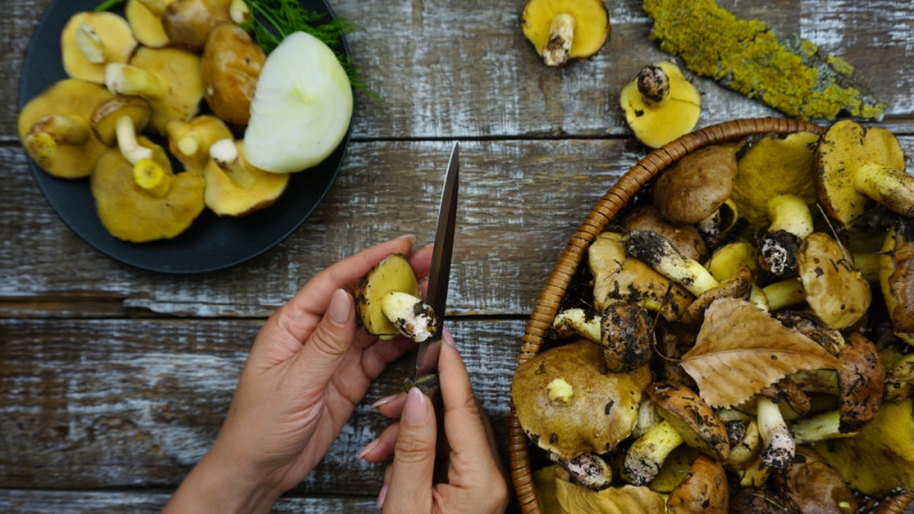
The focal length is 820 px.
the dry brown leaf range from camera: 42.4 cm
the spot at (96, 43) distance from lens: 51.9 cm
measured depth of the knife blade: 47.8 cm
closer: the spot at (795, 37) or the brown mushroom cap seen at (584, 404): the brown mushroom cap seen at (584, 404)
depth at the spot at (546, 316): 46.1 cm
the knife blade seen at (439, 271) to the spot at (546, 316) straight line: 6.8 cm
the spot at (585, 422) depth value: 42.9 cm
